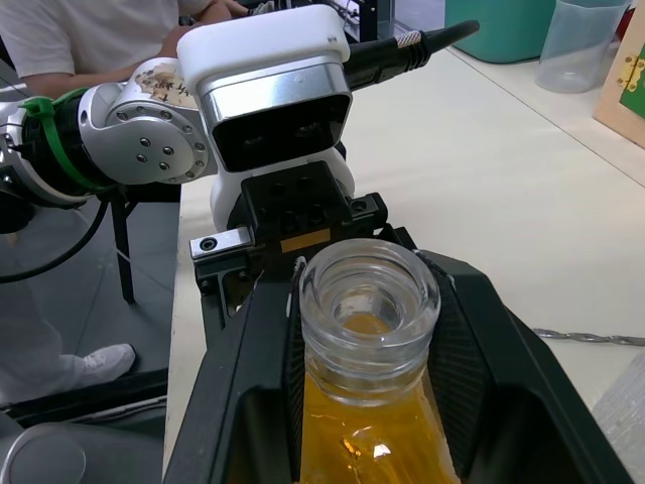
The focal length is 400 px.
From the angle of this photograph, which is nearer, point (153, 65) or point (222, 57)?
point (222, 57)

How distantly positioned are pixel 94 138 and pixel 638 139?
0.443 metres

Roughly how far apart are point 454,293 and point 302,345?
0.099 feet

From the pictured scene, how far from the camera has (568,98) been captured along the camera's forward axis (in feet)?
1.494

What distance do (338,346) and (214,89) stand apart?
7.0cm

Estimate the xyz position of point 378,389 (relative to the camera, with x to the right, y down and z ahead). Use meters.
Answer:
(0.012, 0.032, 0.083)

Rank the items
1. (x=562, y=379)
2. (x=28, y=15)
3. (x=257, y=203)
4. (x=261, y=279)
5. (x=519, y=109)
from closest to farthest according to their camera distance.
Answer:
1. (x=562, y=379)
2. (x=261, y=279)
3. (x=257, y=203)
4. (x=519, y=109)
5. (x=28, y=15)

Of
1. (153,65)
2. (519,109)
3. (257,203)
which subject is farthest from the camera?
(519,109)

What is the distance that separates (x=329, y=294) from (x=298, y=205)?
0.189ft

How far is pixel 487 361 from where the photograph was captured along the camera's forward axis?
61 millimetres

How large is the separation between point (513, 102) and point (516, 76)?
7.6cm

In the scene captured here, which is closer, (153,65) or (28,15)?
(153,65)

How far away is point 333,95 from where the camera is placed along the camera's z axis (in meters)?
0.104

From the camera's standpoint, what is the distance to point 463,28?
5.95 inches

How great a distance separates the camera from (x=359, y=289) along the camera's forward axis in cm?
8.9

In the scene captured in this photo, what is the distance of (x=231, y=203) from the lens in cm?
15.6

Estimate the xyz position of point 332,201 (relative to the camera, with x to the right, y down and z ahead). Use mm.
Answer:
(4, -13, 140)

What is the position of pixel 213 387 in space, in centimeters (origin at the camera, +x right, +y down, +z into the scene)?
(-1.6, 2.2, 6.0)

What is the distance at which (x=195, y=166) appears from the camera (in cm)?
22.5

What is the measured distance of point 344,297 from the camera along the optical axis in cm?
8.9

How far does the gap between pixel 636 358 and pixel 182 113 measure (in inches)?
11.16

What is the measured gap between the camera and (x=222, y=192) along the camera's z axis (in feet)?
0.508
